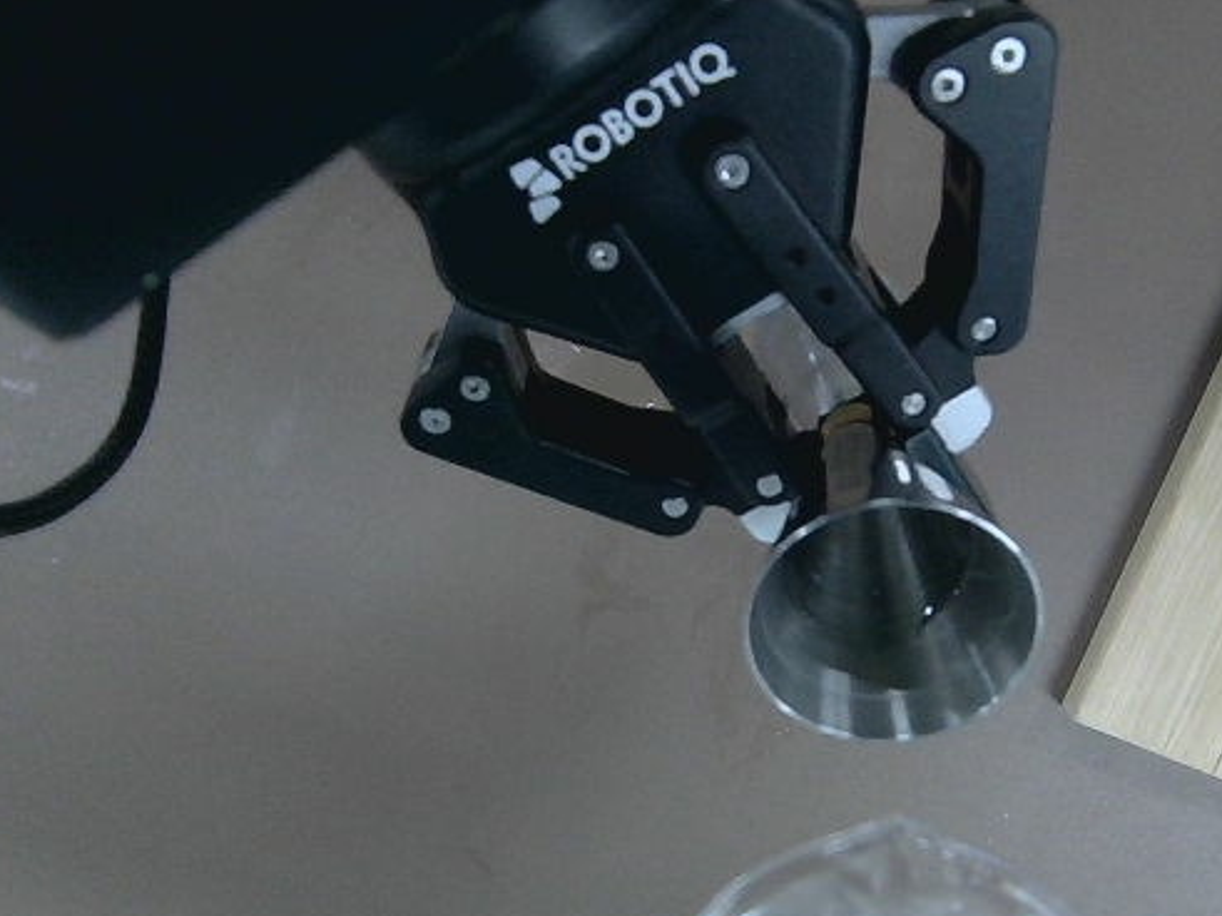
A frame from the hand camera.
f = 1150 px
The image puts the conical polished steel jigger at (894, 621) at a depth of 23 centimetres.
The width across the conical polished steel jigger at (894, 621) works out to 5 centimetres.
